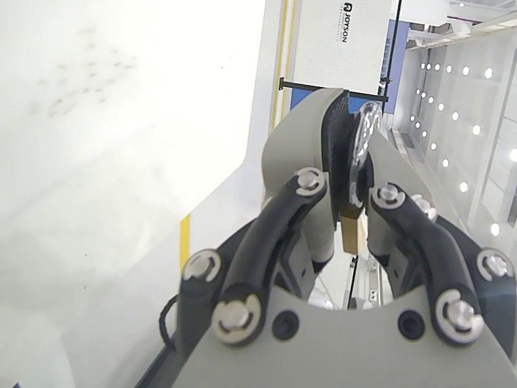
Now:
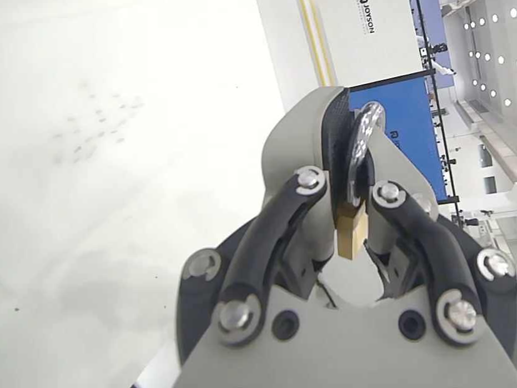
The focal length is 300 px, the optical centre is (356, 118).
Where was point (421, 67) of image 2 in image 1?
[377, 91]
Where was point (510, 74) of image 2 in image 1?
[444, 122]
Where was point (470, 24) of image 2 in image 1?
[426, 65]
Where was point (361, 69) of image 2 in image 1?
[320, 71]
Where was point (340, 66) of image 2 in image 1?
[301, 61]
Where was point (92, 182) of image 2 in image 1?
[60, 142]
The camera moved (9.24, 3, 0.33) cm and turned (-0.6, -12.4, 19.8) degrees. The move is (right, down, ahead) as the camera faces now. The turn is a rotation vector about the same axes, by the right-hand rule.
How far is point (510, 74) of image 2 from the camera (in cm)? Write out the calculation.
In image 1: (444, 122)
Lens distortion: small
With the camera's turn undone = (444, 122) rotated by (0.6, 12.4, -19.8) degrees = (514, 74)
Disparity in x = 514 − 510 = 4 px, too small to triangulate
Depth by eye ≈ 994.0 cm
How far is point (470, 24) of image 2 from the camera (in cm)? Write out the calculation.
In image 1: (426, 65)
Lens distortion: small
With the camera's turn undone = (426, 65) rotated by (0.6, 12.4, -19.8) degrees = (473, 24)
Disparity in x = 473 − 470 = 3 px, too small to triangulate
Depth by eye ≈ 997.7 cm
